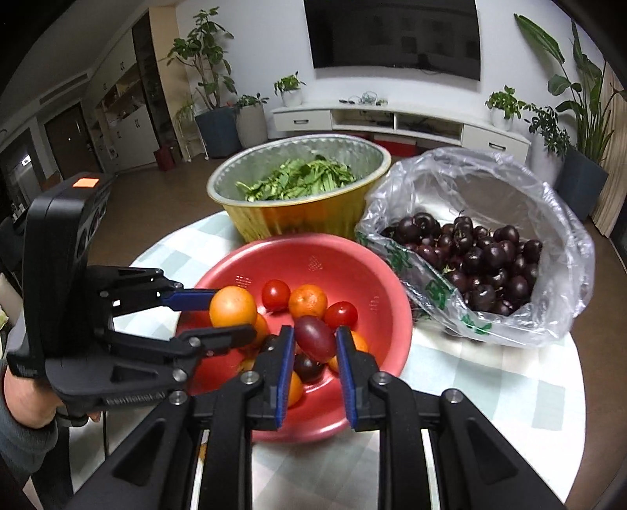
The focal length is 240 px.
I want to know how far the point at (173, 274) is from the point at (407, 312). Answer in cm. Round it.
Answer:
32
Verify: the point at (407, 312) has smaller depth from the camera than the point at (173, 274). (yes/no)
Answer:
yes
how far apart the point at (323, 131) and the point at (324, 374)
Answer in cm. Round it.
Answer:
200
